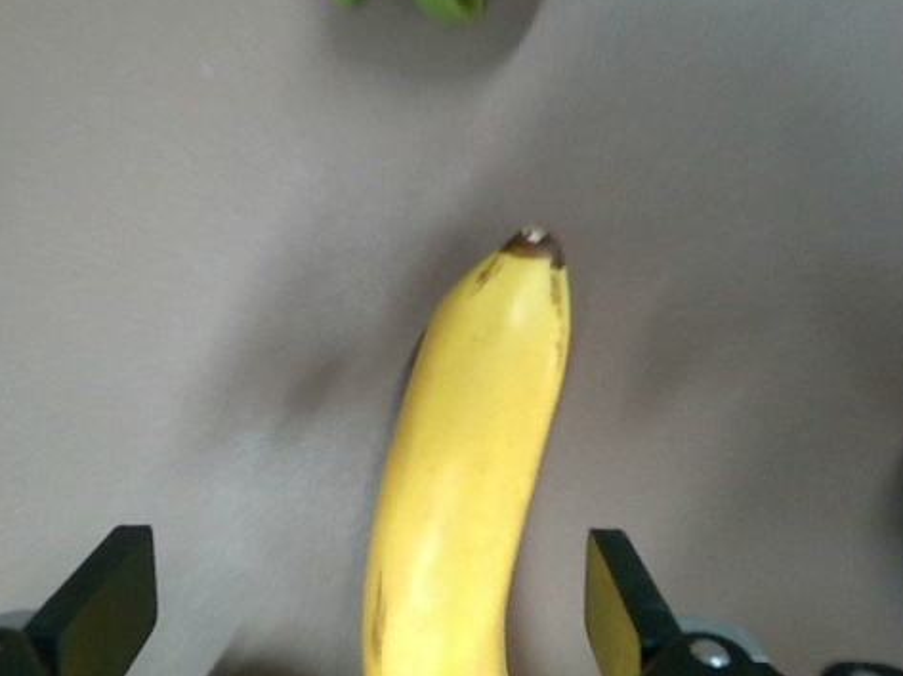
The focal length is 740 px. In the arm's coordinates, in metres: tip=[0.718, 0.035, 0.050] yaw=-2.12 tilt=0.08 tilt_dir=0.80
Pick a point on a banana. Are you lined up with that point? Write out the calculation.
Banana: pixel (470, 472)
Spot straight below the gripper: (381, 539)
Gap right in the picture ≈ 0.022 m
Gap up in the picture ≈ 0.018 m
Picture right, in the arm's axes = (cos(yaw), sin(yaw)) = (cos(-2.12), sin(-2.12)) = (-0.522, -0.853)
Picture up, in the arm's axes = (-sin(yaw), cos(yaw)) = (0.853, -0.522)
Move = gap right × picture right + gap up × picture up = 0.022 × (-0.522, -0.853) + 0.018 × (0.853, -0.522) = (0.004, -0.028) m
New position = tip + move = (0.718, 0.035) + (0.004, -0.028) = (0.722, 0.007) m
Distance to move = √(0.004² + (-0.028)²) = 0.028 m
Lined up (within 0.02 m)? 0.028 ≥ 0.02, so no
